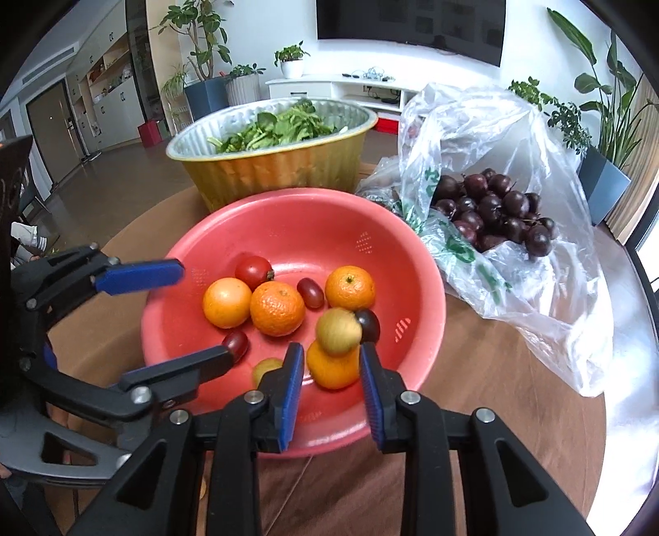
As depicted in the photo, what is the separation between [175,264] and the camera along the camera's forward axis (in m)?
0.14

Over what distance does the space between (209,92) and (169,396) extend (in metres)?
2.41

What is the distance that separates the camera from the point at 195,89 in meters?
1.46

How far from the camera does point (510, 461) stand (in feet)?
0.15

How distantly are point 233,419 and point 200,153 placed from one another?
0.33m

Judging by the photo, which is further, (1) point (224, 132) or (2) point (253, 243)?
(1) point (224, 132)

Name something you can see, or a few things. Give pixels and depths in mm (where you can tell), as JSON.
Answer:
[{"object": "blurred yellow-green pear-like fruit", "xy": [338, 331], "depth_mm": 128}, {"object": "clear plastic bag", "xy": [515, 288]}]

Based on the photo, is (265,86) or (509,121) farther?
(265,86)

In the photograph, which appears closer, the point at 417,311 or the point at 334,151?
the point at 417,311

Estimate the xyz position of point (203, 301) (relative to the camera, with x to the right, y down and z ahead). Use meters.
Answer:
(-0.096, 0.011, 0.173)

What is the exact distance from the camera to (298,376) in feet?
0.32

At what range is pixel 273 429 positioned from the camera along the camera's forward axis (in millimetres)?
69

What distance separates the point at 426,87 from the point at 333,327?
0.24 meters

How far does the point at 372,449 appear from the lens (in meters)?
0.14

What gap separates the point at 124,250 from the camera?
25.5 centimetres

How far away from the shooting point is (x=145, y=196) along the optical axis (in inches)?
50.23

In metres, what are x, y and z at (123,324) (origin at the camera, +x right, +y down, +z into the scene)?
(-0.210, 0.038, 0.190)

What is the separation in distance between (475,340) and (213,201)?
0.926ft
